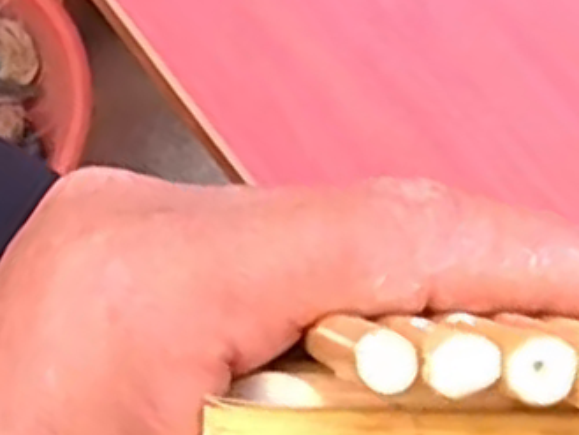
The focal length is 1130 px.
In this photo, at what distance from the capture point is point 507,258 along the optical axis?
163 millimetres

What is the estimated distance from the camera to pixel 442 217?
6.34 inches

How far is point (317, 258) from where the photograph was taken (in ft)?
0.507

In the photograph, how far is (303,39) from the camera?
0.633 meters

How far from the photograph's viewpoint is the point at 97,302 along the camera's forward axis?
15.2 cm

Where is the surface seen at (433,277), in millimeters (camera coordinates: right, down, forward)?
(20, 8, 159)

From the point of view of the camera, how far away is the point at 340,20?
0.639m

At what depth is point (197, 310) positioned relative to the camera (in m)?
0.152

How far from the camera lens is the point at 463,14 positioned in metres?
0.637

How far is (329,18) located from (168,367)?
50.7cm

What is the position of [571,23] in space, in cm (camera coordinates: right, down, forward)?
(15.2, -10.6, 62.9)

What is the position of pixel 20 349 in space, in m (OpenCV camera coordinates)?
(-0.038, 0.019, 0.156)

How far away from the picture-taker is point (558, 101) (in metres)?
0.607

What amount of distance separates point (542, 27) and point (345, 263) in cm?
50.3

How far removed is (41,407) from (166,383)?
0.059ft
